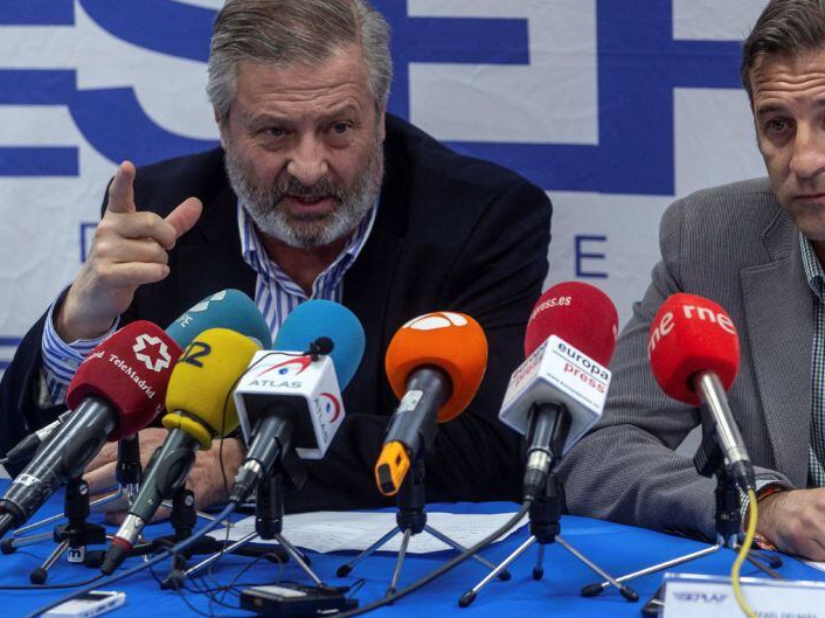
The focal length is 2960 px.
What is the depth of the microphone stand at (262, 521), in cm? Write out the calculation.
Edge pixels: (160, 582), (323, 583)
True size across the line of sight ~ 24.4 cm
Size in the image = sqrt((323 - 160)**2 + (583 - 582)**2) = 163 px
Distance = focal length * true size / size in the image = 2960 * 24.4 / 163 = 443.1 cm
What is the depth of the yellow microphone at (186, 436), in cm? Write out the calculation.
Edge pixels: (199, 334), (111, 574)
True size across the line of sight ~ 36.7 cm
Size in the image = sqrt((199 - 111)**2 + (574 - 334)**2) = 256 px
Distance = focal length * true size / size in the image = 2960 * 36.7 / 256 = 424.3 cm
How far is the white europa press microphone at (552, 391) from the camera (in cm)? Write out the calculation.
Edge pixels: (593, 285), (524, 501)
True size across the line of sight ~ 31.4 cm
Size in the image = sqrt((593 - 524)**2 + (501 - 285)**2) = 227 px
Distance = focal length * true size / size in the image = 2960 * 31.4 / 227 = 409.4 cm
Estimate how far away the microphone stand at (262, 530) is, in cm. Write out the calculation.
Edge pixels: (163, 589), (282, 490)
True size across the line of sight ~ 24.2 cm
Size in the image = sqrt((282 - 163)**2 + (589 - 490)**2) = 155 px
Distance = focal length * true size / size in the image = 2960 * 24.2 / 155 = 462.1 cm
